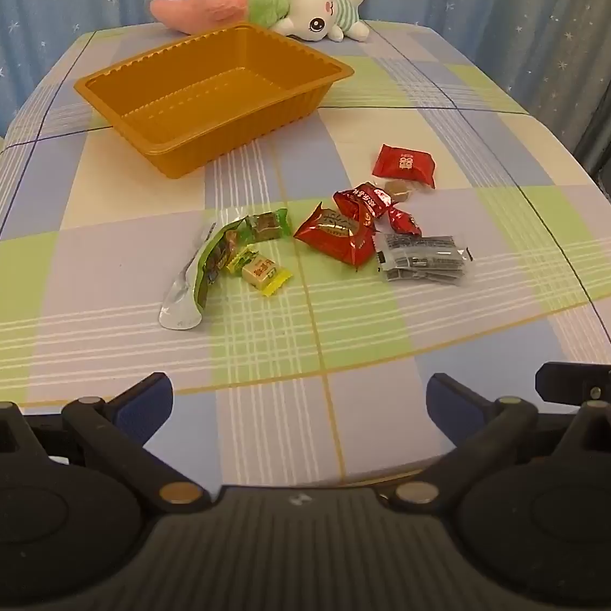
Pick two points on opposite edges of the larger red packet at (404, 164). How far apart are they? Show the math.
Actual size ≈ 6.4 cm
Opposite edges: (376, 159), (434, 171)
Size in the image = √((434 - 376)² + (171 - 159)²) = 59 px
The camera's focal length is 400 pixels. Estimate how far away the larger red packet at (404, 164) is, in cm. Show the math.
Depth = focal length · actual size / size in the image = 400 · 6.4 / 59 = 43.4 cm
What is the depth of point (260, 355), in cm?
28.8
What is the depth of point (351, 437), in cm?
25.7
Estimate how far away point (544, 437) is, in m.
0.078
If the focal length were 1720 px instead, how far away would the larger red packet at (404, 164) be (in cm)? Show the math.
Depth = focal length · actual size / size in the image = 1720 · 6.4 / 59 = 186.6 cm
